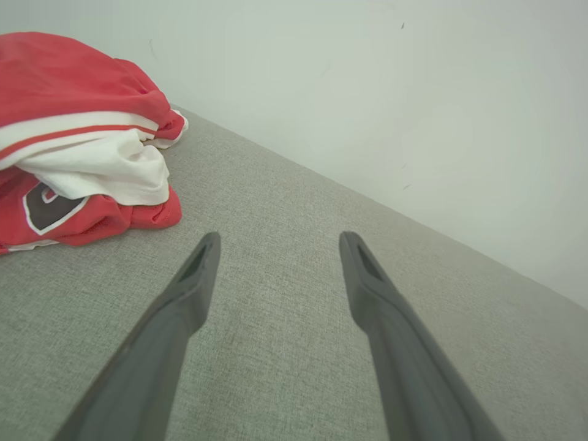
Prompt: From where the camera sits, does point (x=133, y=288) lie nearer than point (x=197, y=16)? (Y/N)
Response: Y

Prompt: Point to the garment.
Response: (x=19, y=140)

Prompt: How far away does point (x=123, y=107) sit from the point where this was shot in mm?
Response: Point (x=123, y=107) has a depth from the camera of 203 mm.

